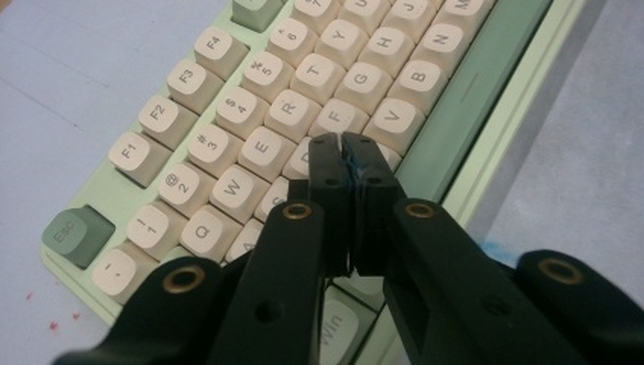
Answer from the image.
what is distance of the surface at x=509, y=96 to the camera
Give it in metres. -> Close to 0.120 m.
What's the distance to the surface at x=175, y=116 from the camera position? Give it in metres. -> Around 0.132 m.
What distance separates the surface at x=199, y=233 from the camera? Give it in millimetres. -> I'd estimate 118 mm.
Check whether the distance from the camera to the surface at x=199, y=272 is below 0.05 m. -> no
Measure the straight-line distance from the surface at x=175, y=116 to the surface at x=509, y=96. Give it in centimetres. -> 12.9 cm
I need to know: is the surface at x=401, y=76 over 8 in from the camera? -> no
